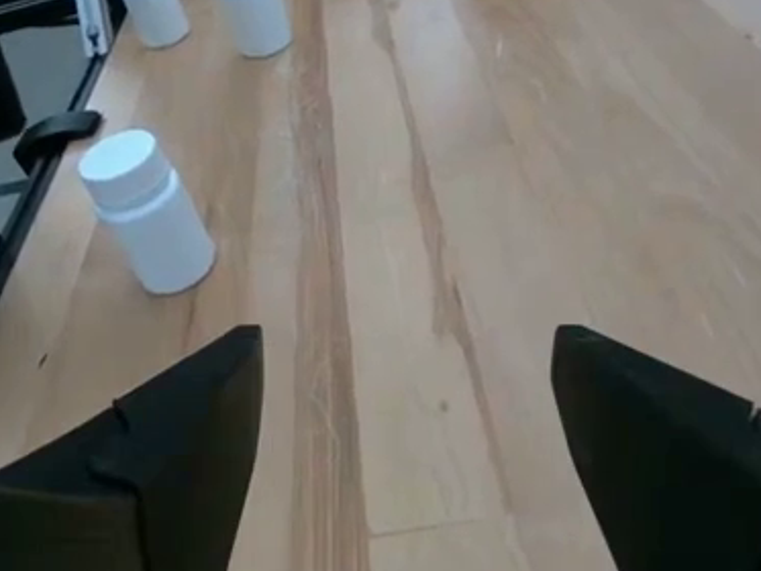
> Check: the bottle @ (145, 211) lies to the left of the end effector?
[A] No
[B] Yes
B
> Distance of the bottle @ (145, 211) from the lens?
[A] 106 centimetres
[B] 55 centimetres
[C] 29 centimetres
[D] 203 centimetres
C
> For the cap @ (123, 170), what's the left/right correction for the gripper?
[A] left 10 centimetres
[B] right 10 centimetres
A
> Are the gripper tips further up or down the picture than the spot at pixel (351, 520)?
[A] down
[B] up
B
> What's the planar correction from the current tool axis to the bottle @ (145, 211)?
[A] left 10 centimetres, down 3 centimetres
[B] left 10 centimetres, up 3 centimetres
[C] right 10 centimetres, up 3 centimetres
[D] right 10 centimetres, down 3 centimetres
A
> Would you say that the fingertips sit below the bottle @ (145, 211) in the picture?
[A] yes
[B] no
A
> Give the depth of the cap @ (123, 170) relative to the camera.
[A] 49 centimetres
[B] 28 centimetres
B
